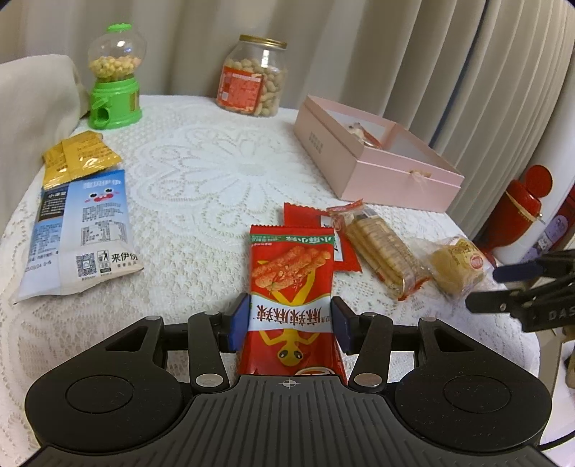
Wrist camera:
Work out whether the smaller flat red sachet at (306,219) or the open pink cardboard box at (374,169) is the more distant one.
the open pink cardboard box

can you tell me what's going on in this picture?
a black gripper is reaching toward a shiny red packet on a white cloth-covered surface, with other snack packets, a jar, a green dispenser and a box around it.

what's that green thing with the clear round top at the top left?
looks like a small gumball-style dispenser

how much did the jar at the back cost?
can't tell from the photo

